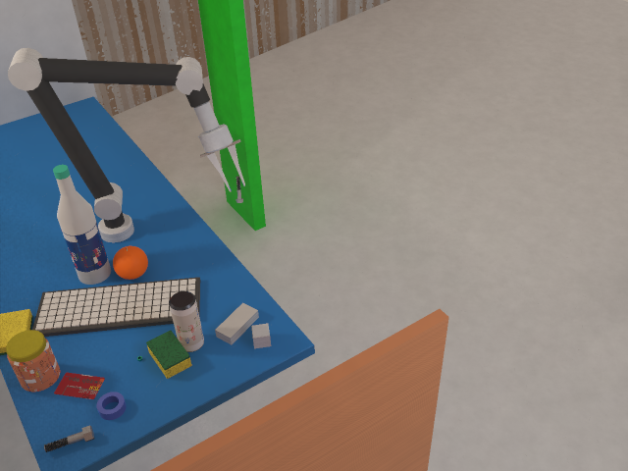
<question>Work out how far the sponge at (169, 354) is from the camera's viewpoint. Give it in m.</question>
<answer>Approximately 1.37 meters.</answer>
<question>How far back from the lens is the block at (236, 323), in m?</question>
<answer>1.45 meters or so.</answer>
<question>What's nearer the camera in this picture, the point at (145, 288) or the point at (296, 226)?</question>
<answer>The point at (145, 288), it seems.</answer>
<question>If I'm looking through this camera, how far away is the jar at (32, 360), in m?</question>
<answer>I'd estimate 1.30 meters.</answer>
